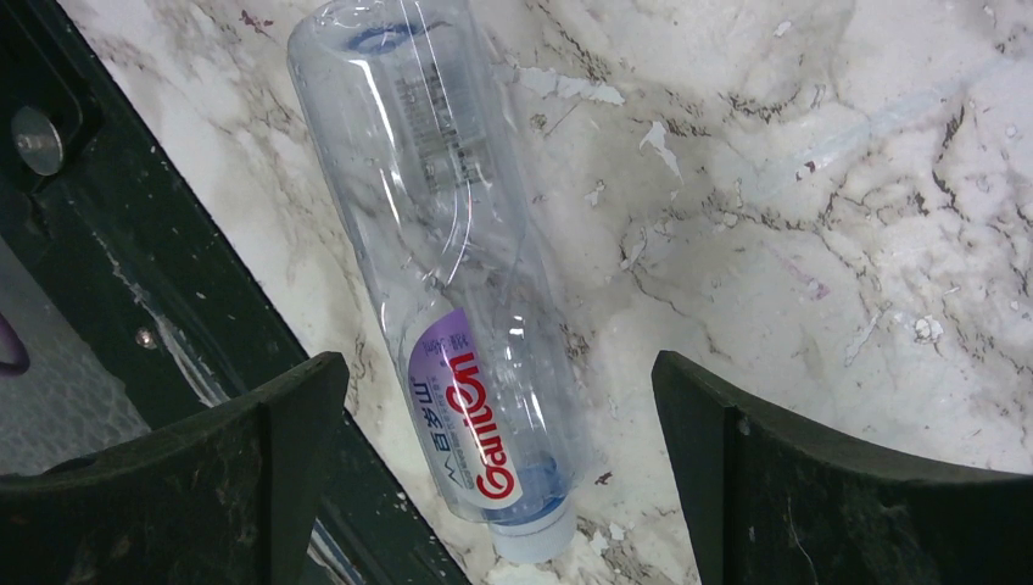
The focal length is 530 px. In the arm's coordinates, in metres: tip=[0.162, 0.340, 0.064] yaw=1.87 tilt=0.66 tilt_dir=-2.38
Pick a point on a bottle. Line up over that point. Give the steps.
Bottle: pixel (431, 295)
Spot straight below the gripper: (498, 358)
Gap right in the image: about -0.018 m
Gap up in the image: about 0.018 m
Image right, in the arm's axes = (cos(yaw), sin(yaw)) = (cos(1.87), sin(1.87)) = (-0.295, 0.956)
Image up, in the arm's axes = (-sin(yaw), cos(yaw)) = (-0.956, -0.295)
Move = gap right * image right + gap up * image up = -0.018 * (-0.295, 0.956) + 0.018 * (-0.956, -0.295) = (-0.012, -0.023) m
New position = tip + move = (0.162, 0.340) + (-0.012, -0.023) = (0.150, 0.317) m
Distance to move = sqrt((-0.012)^2 + (-0.023)^2) = 0.026 m
Lined up to begin with (within 0.02 m)? 0.026 >= 0.02, so no
